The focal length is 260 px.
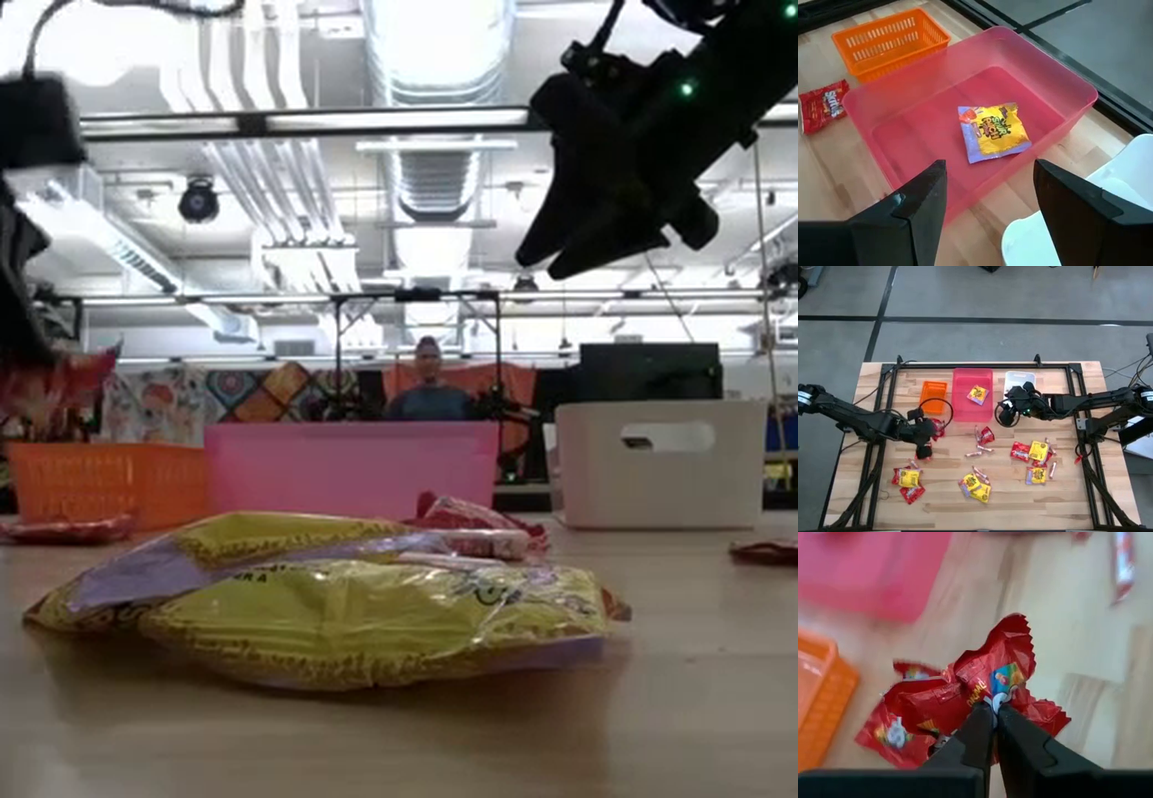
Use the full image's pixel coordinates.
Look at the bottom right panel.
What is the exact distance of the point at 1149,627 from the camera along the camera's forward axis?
20.0 centimetres

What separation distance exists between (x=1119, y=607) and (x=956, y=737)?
19.0 centimetres

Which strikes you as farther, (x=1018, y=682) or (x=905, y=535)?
(x=905, y=535)

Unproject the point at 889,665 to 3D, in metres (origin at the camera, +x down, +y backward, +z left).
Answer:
(0.001, -0.216, 0.071)

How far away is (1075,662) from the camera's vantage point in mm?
200

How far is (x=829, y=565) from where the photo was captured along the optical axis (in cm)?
25.0

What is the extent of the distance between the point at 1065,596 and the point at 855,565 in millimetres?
195

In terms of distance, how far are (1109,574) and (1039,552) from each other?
6.0cm

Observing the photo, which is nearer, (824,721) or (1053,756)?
(1053,756)

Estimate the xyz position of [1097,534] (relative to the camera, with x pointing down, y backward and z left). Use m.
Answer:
(-0.112, -0.226, -0.104)

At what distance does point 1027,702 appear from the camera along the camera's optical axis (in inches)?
4.75

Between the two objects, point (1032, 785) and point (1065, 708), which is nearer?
point (1032, 785)

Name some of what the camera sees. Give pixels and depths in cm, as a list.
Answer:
- red candy packet (996, 671): 11.6 cm

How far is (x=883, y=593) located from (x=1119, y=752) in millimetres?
228

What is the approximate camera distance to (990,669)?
116mm

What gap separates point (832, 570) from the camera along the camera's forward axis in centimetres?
24.9

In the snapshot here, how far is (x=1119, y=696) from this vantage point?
7.49 inches

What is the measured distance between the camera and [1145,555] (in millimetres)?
216
